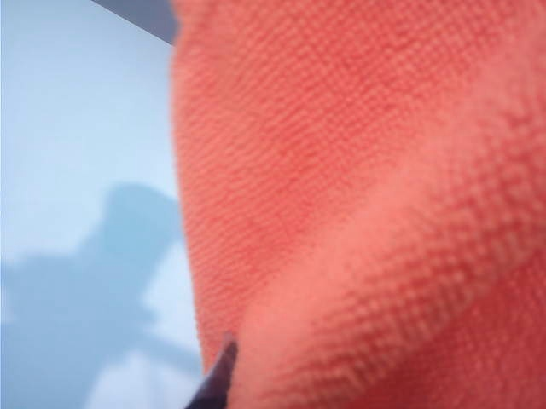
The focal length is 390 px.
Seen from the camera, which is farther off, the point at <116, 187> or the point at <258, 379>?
The point at <116, 187>
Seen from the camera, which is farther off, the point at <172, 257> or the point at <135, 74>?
The point at <135, 74>
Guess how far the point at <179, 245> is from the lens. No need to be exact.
Approx. 44 centimeters
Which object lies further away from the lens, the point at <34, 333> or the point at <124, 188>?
The point at <124, 188>
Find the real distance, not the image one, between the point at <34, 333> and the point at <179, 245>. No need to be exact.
Approx. 17 centimeters
